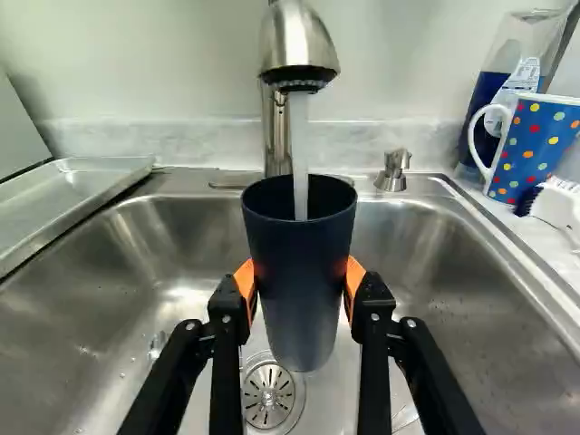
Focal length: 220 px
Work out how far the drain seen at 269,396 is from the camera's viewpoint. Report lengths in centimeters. 30.2
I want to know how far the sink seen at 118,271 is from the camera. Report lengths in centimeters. 34.7
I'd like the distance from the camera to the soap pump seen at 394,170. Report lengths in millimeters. 355
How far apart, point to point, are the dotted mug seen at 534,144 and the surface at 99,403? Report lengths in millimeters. 673
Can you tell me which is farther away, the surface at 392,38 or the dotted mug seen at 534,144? surface at 392,38
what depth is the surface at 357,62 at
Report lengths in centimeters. 36.6
